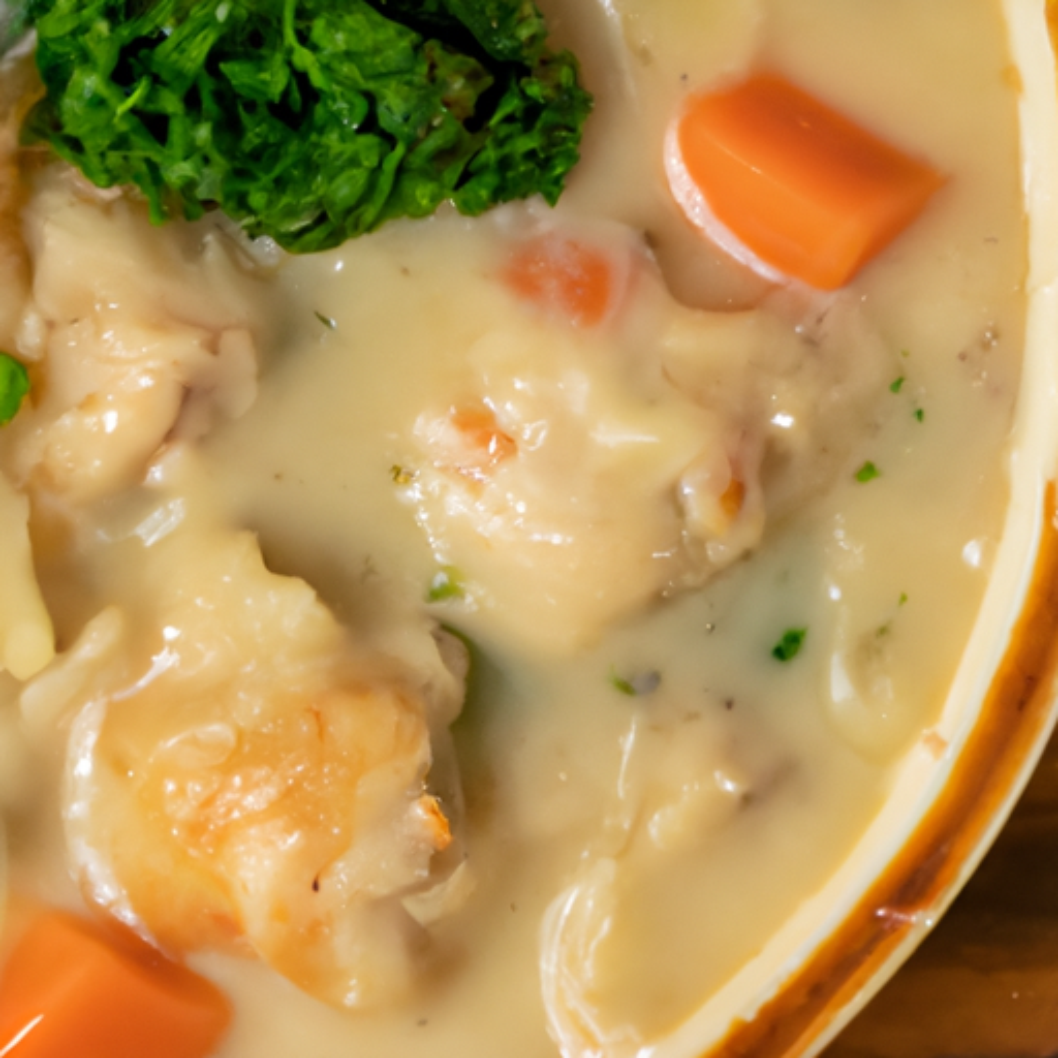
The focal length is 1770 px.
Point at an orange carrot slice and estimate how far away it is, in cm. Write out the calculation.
Pixel: (792, 180)
Endpoints: (670, 135), (908, 224)
Span in the image = √((908 − 670)² + (224 − 135)²) = 254 px
Physical span ≈ 3.0 cm
Depth = focal length × physical span ÷ span in the image = 1770 × 3.0 ÷ 254 = 20.9 cm
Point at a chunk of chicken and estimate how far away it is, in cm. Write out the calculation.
Pixel: (627, 437)
Endpoints: (424, 527), (870, 337)
Span in the image = √((870 − 424)² + (527 − 337)²) = 485 px
Physical span ≈ 5.6 cm
Depth = focal length × physical span ÷ span in the image = 1770 × 5.6 ÷ 485 = 20.4 cm
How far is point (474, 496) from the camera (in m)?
0.205
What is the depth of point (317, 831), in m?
0.198
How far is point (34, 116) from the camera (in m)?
0.199
